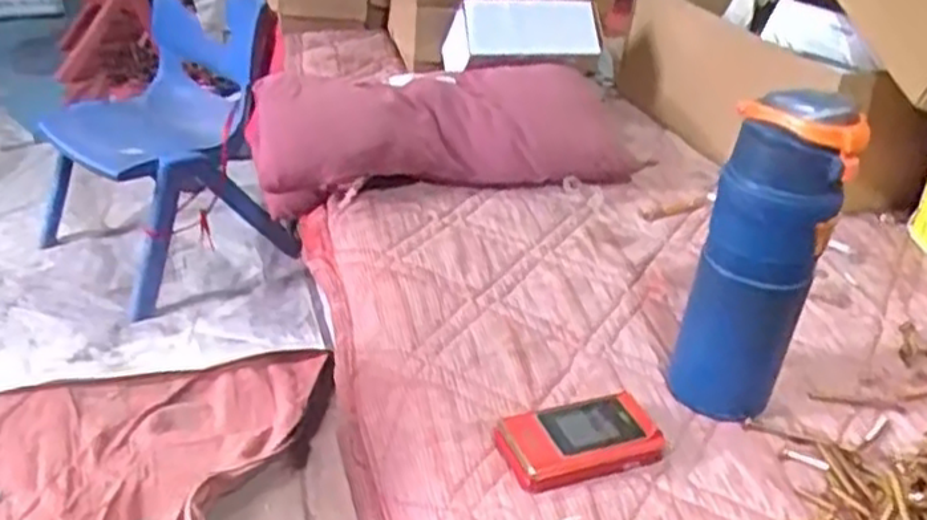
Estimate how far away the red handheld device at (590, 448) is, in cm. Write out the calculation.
Endpoints: (503, 458), (653, 420)
Physical size ≈ 10.1 cm
Size in pixels = √((653 − 503)² + (458 − 420)²) = 155 px
Focal length ≈ 850 px
Depth = focal length × physical size ÷ size in pixels = 850 × 10.1 ÷ 155 = 55.4 cm
